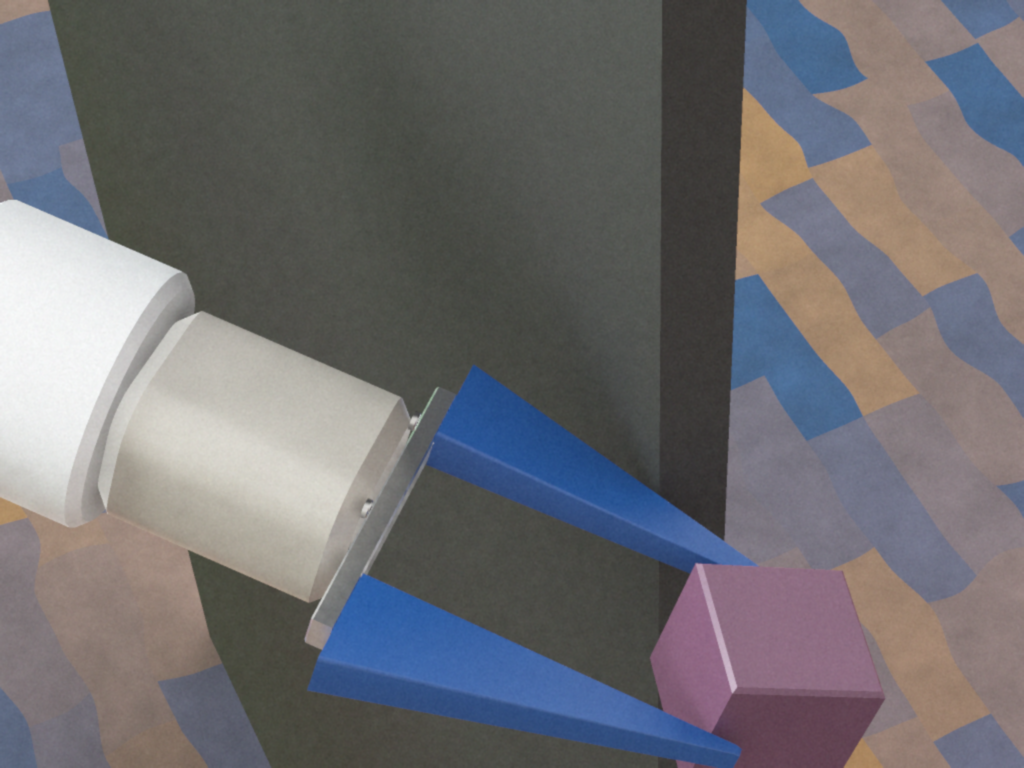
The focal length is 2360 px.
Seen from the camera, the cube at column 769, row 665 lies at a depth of 21.9 in.
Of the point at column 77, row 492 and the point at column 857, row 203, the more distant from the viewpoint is the point at column 857, row 203.
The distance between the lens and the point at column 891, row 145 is 88.9 in.
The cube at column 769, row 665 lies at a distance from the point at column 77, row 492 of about 6.7 in.
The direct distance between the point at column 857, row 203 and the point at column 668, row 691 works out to 65.6 in.
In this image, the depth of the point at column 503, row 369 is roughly 28.1 in.
